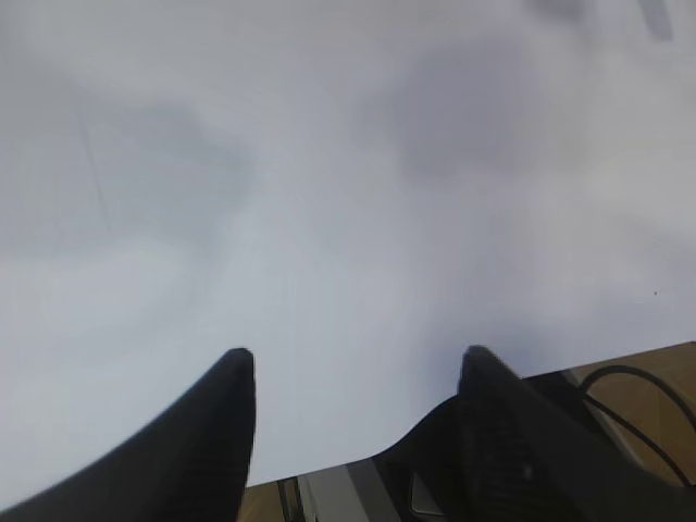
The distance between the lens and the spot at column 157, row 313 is 24.4 cm.
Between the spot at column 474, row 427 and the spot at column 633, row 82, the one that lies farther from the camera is the spot at column 633, row 82.
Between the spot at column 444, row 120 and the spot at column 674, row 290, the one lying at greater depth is the spot at column 674, row 290.
